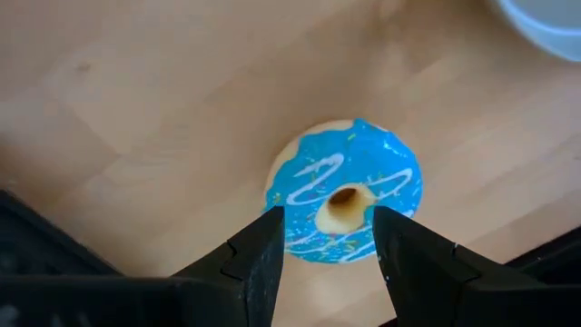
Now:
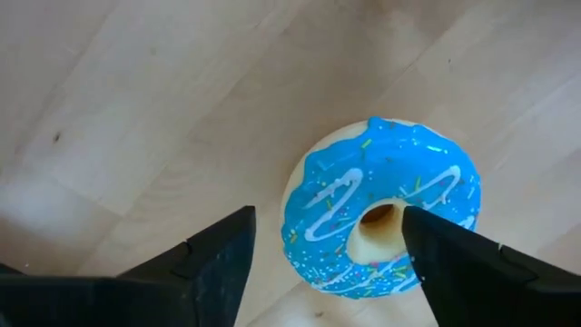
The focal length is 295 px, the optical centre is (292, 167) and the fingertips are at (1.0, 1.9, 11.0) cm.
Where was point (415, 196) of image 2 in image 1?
[376, 185]
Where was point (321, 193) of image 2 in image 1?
[308, 168]
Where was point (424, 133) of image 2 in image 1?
[394, 138]
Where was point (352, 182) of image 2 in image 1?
[334, 163]
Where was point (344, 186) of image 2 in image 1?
[327, 166]
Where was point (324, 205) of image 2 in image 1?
[308, 177]
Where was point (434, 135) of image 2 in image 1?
[400, 142]
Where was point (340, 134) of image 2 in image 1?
[330, 126]
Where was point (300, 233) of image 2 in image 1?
[283, 197]
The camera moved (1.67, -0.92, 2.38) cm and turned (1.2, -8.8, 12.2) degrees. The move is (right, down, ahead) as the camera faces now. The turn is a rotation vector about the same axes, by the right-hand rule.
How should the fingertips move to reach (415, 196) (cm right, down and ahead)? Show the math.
In image 1: (376, 185)
Lens distortion: small
Without the rotation = (376, 185) rotated by (-1.2, 8.8, -12.2) degrees = (430, 168)
Disparity in y = 168 - 196 = -28 px
Pixels from centre = 168 - 167 = 1 px
Depth = (focal length * move down - pixels from centre * move ahead) / disparity = (295 * (-0.92) - 1 * 2.38) / (-28) = (-271.4 - 2.38) / (-28) = -273.78 / (-28) = 9.8 cm
Right of the camera = (x - centre x) * depth / focal length = (415 - 292) * 9.8 / 295 = 4.1 cm
Down from the camera = (y - centre y) * depth / focal length = (196 - 167) * 9.8 / 295 = 1.0 cm
Offset = (right, down, depth) - fingertips = (4.1, 1.0, 9.8) - (1.0, 1.9, 11.0) = (3.1, -0.9, -1.2) cm
If I closed now, would that point be between the fingertips? maybe
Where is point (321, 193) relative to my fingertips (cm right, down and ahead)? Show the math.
In image 1: (308, 168)
Lens distortion: small
Without the rotation = (308, 168) rotated by (-1.2, 8.8, -12.2) degrees = (354, 166)
Disparity in x = 354 - 321 = 33 px
Pixels from centre = 354 - 292 = 62 px
Depth = (focal length * move right - pixels from centre * move ahead) / disparity = (295 * 1.67 - 62 * 2.38) / 33 = (492.65 - 147.56) / 33 = 345.09 / 33 = 10.5 cm
Right of the camera = (x - centre x) * depth / focal length = (321 - 292) * 10.5 / 295 = 1.0 cm
Down from the camera = (y - centre y) * depth / focal length = (193 - 167) * 10.5 / 295 = 0.9 cm
Offset = (right, down, depth) - fingertips = (1.0, 0.9, 10.5) - (1.0, 1.9, 11.0) = (0.0, -1.0, -0.5) cm
If I closed now, would that point be between the fingertips? maybe
